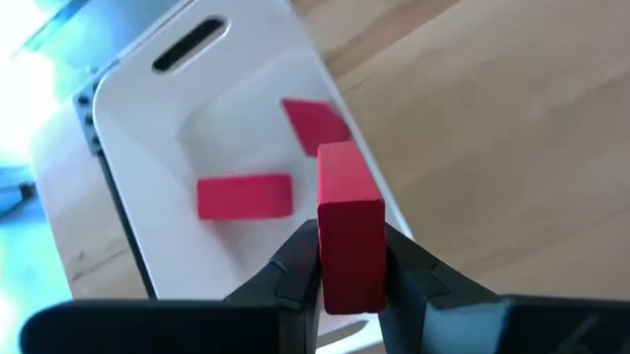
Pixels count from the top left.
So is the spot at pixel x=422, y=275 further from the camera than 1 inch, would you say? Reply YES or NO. YES.
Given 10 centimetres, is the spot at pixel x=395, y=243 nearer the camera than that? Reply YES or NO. YES.
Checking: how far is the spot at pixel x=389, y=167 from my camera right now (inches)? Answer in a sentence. Seen from the camera, the spot at pixel x=389, y=167 lies at a depth of 8.7 inches.
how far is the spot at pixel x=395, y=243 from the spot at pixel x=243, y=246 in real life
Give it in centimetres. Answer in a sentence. A straight line from the spot at pixel x=243, y=246 to the spot at pixel x=395, y=243 would be 18.8 centimetres long.
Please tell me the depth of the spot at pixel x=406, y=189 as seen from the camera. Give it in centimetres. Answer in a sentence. In this image, the depth of the spot at pixel x=406, y=189 is roughly 21.7 centimetres.
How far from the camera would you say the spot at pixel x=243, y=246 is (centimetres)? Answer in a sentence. The depth of the spot at pixel x=243, y=246 is 25.4 centimetres.
